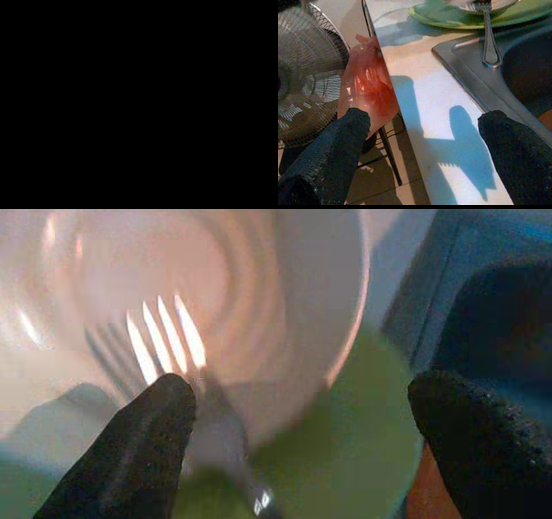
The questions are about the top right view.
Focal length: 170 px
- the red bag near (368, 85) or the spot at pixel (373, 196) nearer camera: red bag near (368, 85)
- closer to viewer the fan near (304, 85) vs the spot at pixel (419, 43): spot at pixel (419, 43)
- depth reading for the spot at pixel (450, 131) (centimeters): 14
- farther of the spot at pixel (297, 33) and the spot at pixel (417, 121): spot at pixel (297, 33)
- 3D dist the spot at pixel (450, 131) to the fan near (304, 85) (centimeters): 52
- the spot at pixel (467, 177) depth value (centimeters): 11
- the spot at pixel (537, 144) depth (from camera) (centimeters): 6
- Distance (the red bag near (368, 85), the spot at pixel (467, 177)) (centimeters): 40
